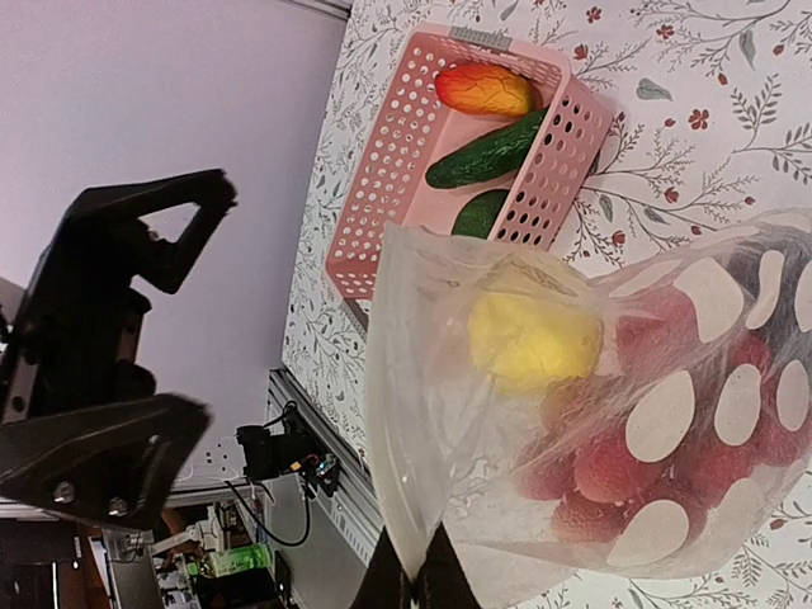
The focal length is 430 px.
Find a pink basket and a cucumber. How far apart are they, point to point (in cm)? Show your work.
Pink basket: at (415, 130), depth ≈ 43.6 cm
Cucumber: at (497, 152), depth ≈ 34.0 cm
Difference across the image ≈ 8.9 cm
Depth difference = 43.6 - 34.0 = 9.6 cm
Distance = √(difference across the image² + depth difference²) = √(8.9² + 9.6²) = 13.1 cm
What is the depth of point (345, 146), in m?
0.63
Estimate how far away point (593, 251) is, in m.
0.31
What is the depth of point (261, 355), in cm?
83.6
